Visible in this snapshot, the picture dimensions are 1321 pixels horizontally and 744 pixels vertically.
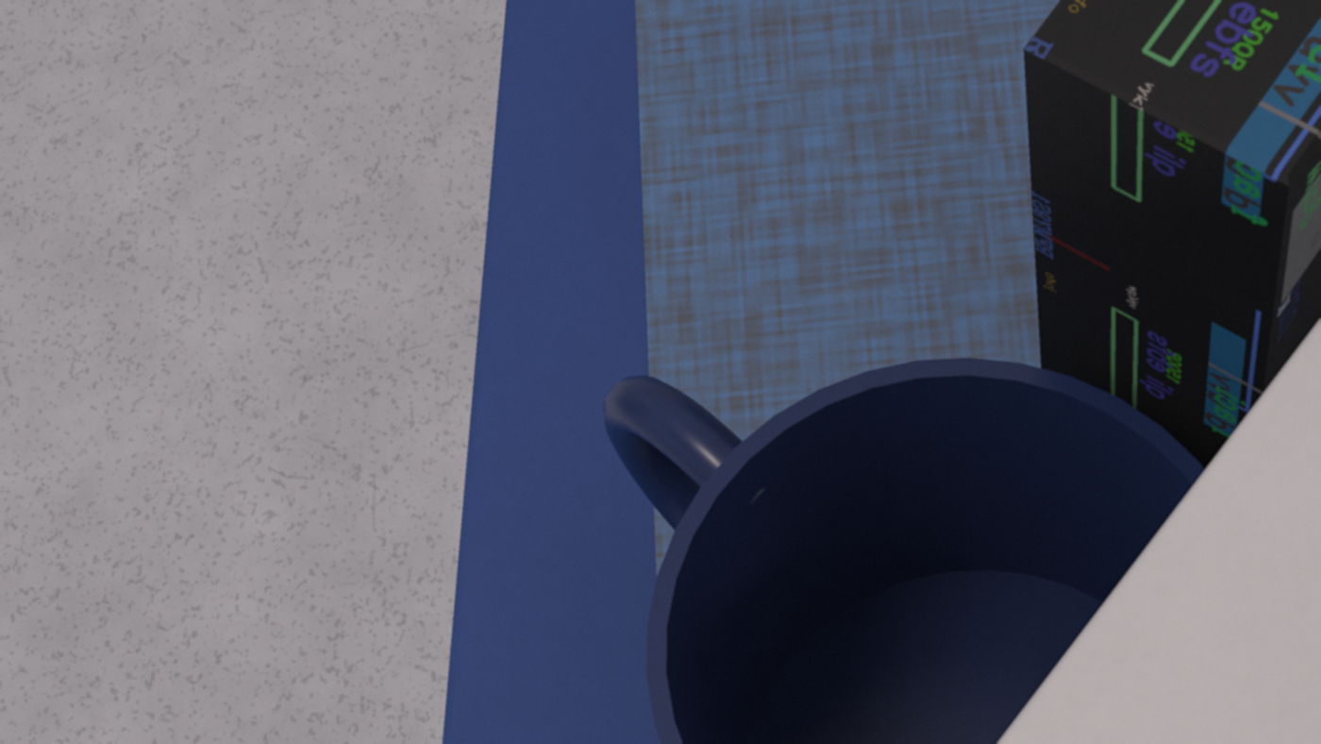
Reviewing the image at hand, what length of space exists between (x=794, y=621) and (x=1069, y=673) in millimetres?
274

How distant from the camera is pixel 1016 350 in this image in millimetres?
496

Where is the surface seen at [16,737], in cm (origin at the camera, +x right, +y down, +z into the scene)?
(-32.1, 18.2, 129.0)

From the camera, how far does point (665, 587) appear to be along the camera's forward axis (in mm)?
392

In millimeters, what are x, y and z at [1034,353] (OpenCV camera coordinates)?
(72, -4, 495)

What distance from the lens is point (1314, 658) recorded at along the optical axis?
18.6 cm

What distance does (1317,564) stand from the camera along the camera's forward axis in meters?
0.19

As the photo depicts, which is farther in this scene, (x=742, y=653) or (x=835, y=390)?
(x=742, y=653)

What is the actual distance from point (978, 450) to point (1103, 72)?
0.371ft

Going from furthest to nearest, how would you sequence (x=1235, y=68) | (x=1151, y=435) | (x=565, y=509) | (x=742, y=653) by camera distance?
(x=565, y=509), (x=742, y=653), (x=1151, y=435), (x=1235, y=68)

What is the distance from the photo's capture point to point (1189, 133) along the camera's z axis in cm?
31.9

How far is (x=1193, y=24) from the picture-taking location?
0.33 metres

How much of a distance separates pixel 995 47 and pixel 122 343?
924mm

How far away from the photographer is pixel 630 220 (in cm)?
52.2

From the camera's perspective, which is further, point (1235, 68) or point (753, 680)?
point (753, 680)

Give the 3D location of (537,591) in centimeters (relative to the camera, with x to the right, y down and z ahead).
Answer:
(-2.3, 4.2, 49.1)

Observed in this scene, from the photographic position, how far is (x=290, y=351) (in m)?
1.36

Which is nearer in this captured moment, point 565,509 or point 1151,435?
point 1151,435

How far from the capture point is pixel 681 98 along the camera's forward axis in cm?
53.2

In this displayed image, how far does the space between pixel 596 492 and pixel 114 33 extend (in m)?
1.03

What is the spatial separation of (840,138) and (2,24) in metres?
1.05

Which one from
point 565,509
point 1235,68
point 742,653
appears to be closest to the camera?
point 1235,68

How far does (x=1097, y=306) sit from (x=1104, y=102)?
58mm
